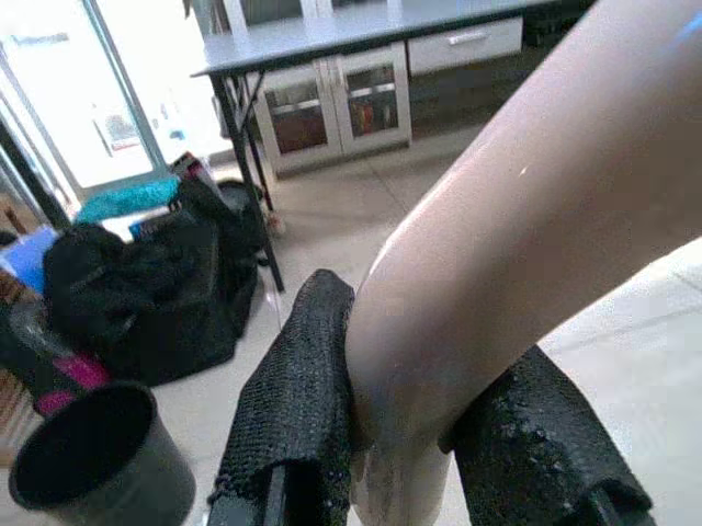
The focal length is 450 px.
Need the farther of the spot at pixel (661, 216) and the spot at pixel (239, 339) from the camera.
The spot at pixel (239, 339)

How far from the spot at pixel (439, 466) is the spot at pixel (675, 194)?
Approx. 6 cm

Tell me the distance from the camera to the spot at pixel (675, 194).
Approx. 6 cm

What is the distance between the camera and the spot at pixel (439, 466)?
Approx. 8 cm

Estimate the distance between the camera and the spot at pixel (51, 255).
Approx. 112 cm

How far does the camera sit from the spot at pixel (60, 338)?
Approx. 107 cm

